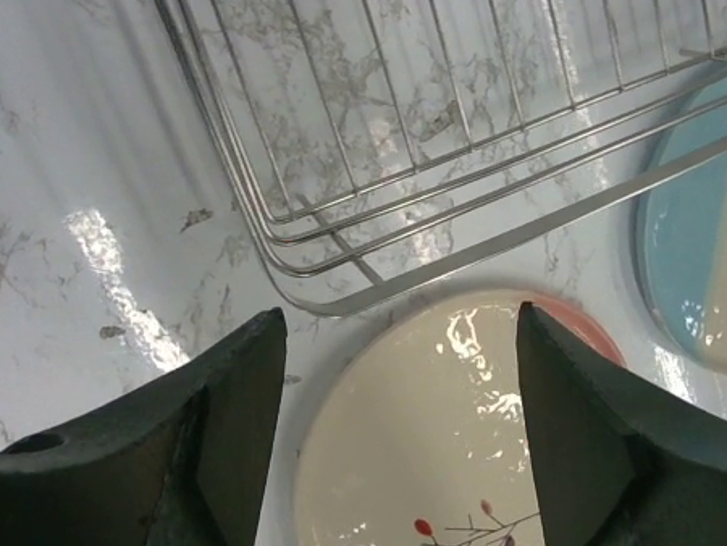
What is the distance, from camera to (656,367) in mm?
390

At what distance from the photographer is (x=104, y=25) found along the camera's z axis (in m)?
0.261

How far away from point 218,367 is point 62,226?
20.2 centimetres

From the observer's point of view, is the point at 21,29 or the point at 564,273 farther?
the point at 564,273

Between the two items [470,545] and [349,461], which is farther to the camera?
[470,545]

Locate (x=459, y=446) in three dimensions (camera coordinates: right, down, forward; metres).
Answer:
(0.054, 0.096, 0.354)

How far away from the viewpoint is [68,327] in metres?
0.285

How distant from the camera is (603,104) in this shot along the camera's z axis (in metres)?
0.337

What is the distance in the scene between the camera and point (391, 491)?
347 millimetres

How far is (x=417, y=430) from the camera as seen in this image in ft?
1.121

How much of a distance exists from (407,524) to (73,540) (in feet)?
1.049

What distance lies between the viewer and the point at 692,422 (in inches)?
3.13

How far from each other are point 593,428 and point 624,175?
29.9cm

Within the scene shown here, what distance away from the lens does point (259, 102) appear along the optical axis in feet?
0.937

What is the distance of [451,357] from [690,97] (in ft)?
0.671

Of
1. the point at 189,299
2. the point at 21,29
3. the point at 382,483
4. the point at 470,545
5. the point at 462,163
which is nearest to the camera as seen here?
the point at 21,29

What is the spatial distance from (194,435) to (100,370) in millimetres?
227

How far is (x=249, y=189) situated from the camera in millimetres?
293

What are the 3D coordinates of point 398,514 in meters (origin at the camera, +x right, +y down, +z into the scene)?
(0.019, 0.131, 0.350)

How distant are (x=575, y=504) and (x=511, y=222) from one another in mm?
253

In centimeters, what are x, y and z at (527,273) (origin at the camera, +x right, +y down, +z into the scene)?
(9.1, 0.0, 34.6)

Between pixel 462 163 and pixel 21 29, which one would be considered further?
pixel 462 163

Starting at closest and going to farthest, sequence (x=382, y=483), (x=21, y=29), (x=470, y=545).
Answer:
(x=21, y=29), (x=382, y=483), (x=470, y=545)
